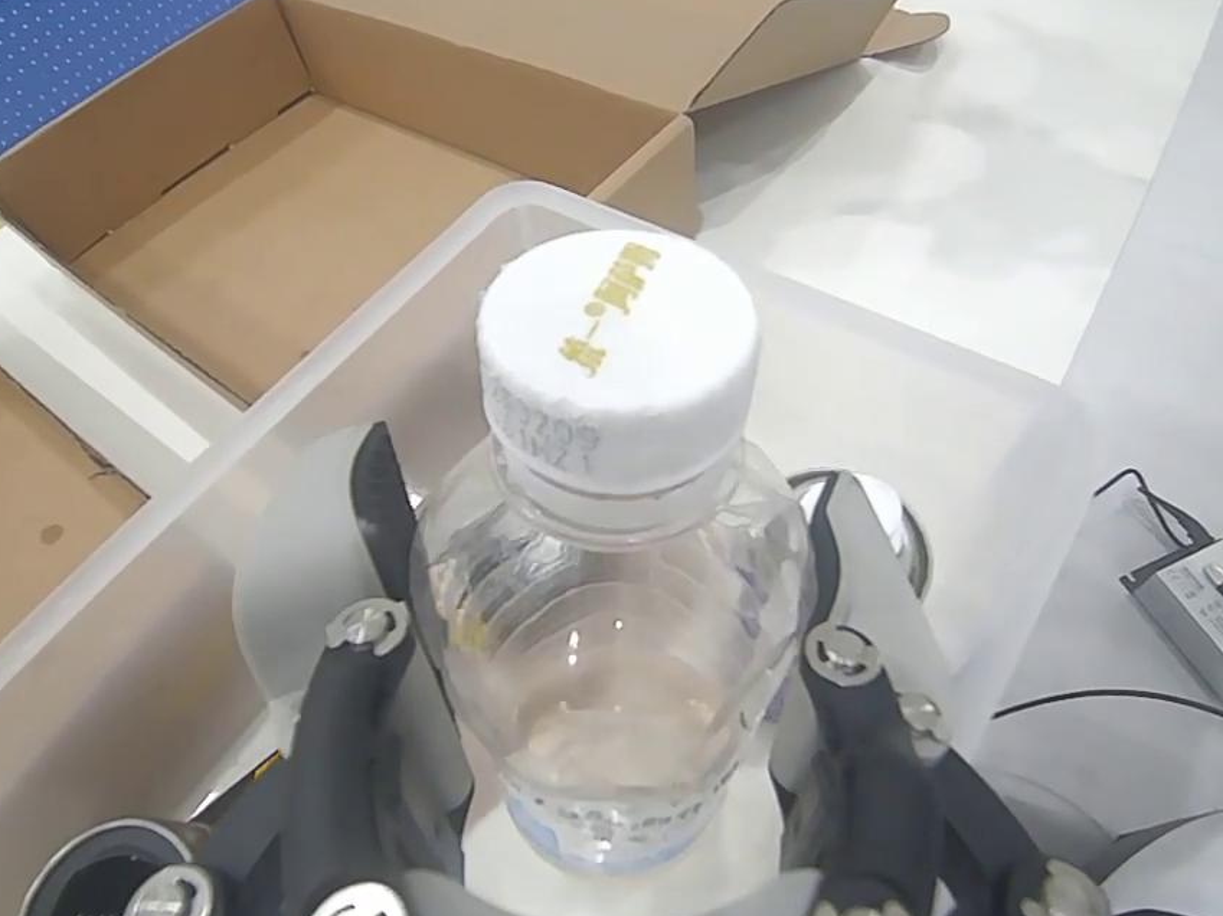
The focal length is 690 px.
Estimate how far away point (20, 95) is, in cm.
179.2
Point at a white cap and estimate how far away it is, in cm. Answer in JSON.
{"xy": [620, 367], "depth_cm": 7.6}
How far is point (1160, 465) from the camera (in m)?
1.030
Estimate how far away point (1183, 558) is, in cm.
87.9
